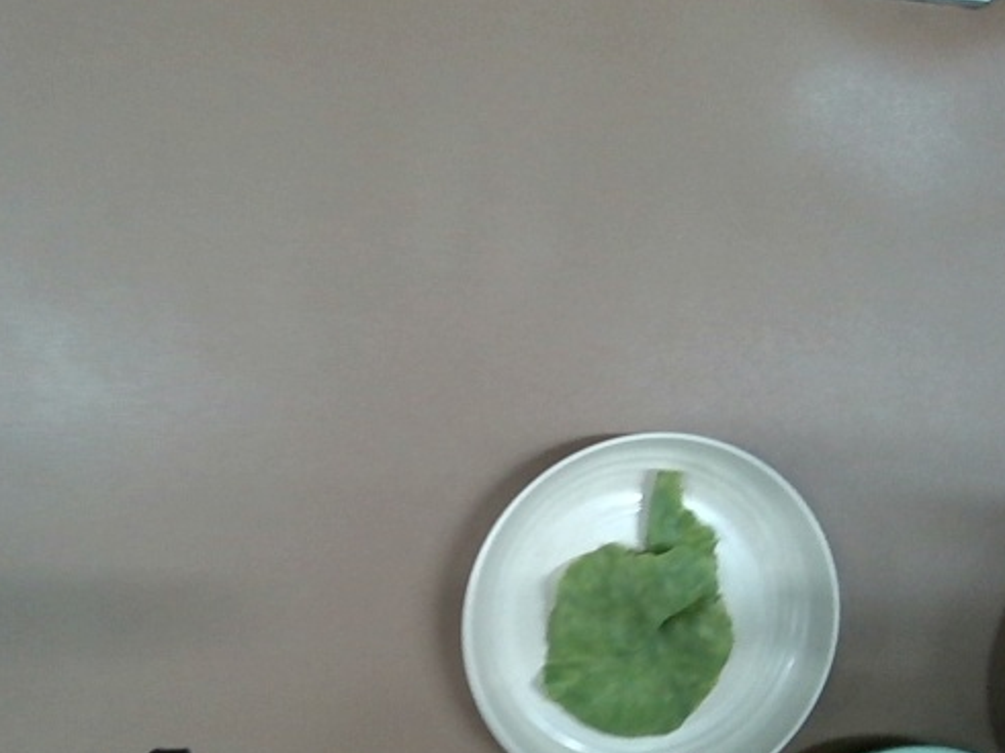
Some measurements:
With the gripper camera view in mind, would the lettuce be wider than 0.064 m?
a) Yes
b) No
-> a)
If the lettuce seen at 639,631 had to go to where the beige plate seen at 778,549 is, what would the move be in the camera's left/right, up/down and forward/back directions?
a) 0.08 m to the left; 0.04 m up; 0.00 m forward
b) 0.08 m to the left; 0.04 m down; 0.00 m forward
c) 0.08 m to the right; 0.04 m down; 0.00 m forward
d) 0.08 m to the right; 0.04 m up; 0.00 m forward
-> d)
